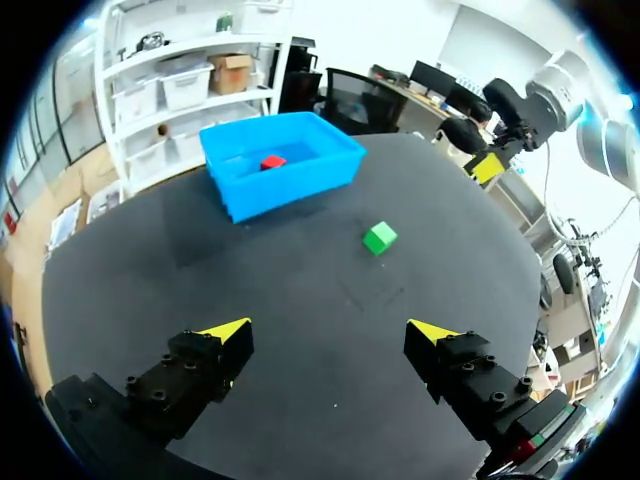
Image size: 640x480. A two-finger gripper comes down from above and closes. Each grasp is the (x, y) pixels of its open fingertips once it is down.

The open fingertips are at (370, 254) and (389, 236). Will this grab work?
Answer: Yes

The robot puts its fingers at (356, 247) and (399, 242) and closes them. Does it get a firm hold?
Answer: Yes

